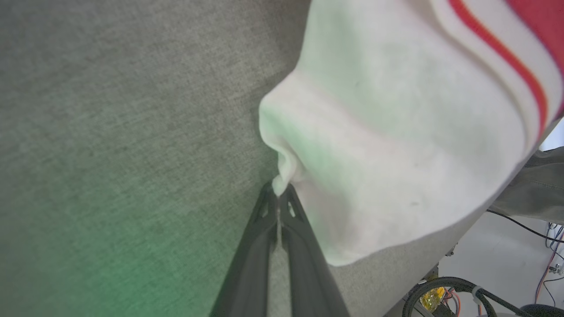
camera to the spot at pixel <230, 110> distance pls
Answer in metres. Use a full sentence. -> The spot at pixel <230, 110> lies at roughly 0.097 metres from the camera.
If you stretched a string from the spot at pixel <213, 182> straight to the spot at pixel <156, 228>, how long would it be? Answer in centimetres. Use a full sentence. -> Measured in 3D, the distance from the spot at pixel <213, 182> to the spot at pixel <156, 228> is 3.1 centimetres.
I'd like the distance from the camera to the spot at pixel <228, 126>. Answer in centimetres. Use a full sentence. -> The distance from the camera to the spot at pixel <228, 126> is 9.8 centimetres.
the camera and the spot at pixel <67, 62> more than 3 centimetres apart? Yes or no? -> Yes.
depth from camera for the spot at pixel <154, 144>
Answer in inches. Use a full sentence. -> In this image, the depth of the spot at pixel <154, 144> is roughly 3.5 inches.
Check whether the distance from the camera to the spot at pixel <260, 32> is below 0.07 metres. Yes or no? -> No.
